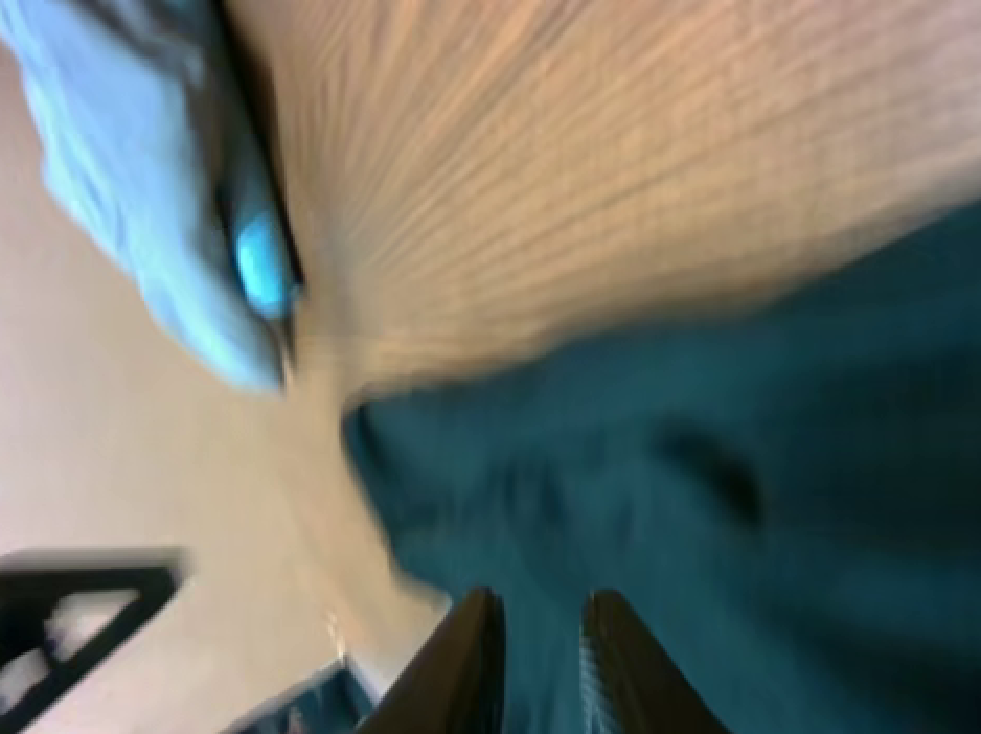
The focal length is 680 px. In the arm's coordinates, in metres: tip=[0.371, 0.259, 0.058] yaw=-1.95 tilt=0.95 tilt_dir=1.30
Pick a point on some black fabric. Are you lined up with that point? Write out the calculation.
Black fabric: pixel (873, 477)
Where the gripper would land if lowered straight down: (855, 440)
Gap right in the picture: about 0.006 m
Gap up in the picture: about -0.006 m
Picture right, in the arm's axes = (cos(yaw), sin(yaw)) = (cos(-1.95), sin(-1.95)) = (-0.370, -0.929)
Picture up, in the arm's axes = (-sin(yaw), cos(yaw)) = (0.929, -0.370)
Move = gap right * picture right + gap up * picture up = 0.006 * (-0.370, -0.929) + (-0.006) * (0.929, -0.370) = (-0.008, -0.003) m
Goal = tip + move = (0.371, 0.259) + (-0.008, -0.003) = (0.363, 0.256) m
Length of the move = sqrt((-0.008)^2 + (-0.003)^2) = 0.009 m
Lined up (within 0.02 m)? 0.009 < 0.02, so yes
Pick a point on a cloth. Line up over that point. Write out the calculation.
Cloth: pixel (139, 113)
Where the gripper would land if lowered straight down: (855, 440)
Gap right in the picture: about -0.407 m
Gap up in the picture: about 0.017 m
Picture right, in the arm's axes = (cos(yaw), sin(yaw)) = (cos(-1.95), sin(-1.95)) = (-0.370, -0.929)
Picture up, in the arm's axes = (-sin(yaw), cos(yaw)) = (0.929, -0.370)
Move = gap right * picture right + gap up * picture up = -0.407 * (-0.370, -0.929) + 0.017 * (0.929, -0.370) = (0.166, 0.372) m
Goal = tip + move = (0.371, 0.259) + (0.166, 0.372) = (0.537, 0.631) m
Length of the move = sqrt(0.166^2 + 0.372^2) = 0.407 m
Lined up to begin with (within 0.02 m)? 0.407 >= 0.02, so no
